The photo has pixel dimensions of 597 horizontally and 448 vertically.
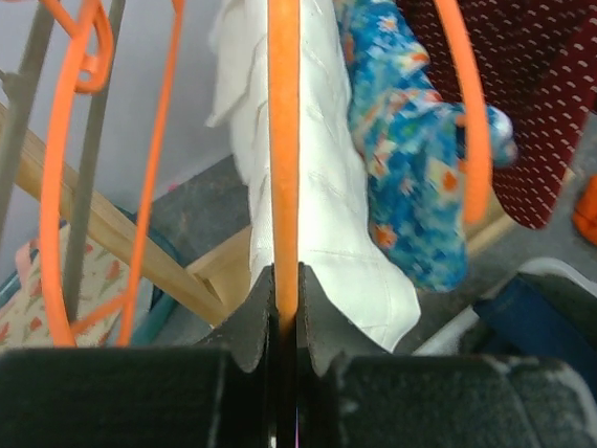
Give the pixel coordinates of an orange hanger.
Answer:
(284, 127)

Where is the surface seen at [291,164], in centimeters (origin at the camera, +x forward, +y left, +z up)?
(8.6, 0.1, 1.2)

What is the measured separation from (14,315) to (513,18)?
71.7cm

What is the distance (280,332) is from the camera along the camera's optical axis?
9.3 centimetres

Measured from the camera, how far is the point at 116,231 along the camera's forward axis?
0.300 metres

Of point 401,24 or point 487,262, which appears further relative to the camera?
point 487,262

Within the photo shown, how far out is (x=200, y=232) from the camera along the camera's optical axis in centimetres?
71.8

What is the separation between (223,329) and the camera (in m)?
0.089

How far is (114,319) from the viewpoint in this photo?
57.6cm

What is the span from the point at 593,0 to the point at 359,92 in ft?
0.593

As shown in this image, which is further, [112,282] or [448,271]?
[112,282]

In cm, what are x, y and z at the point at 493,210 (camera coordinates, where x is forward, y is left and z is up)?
(64.1, -30.5, 2.1)

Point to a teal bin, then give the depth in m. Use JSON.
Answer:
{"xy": [154, 318], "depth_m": 0.602}

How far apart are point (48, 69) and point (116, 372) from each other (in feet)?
1.993

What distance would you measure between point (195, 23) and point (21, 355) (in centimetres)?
63.0

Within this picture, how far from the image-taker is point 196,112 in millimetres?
691

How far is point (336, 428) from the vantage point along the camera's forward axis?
0.032 m

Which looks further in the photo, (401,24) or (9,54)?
(9,54)

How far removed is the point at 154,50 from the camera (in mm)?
573
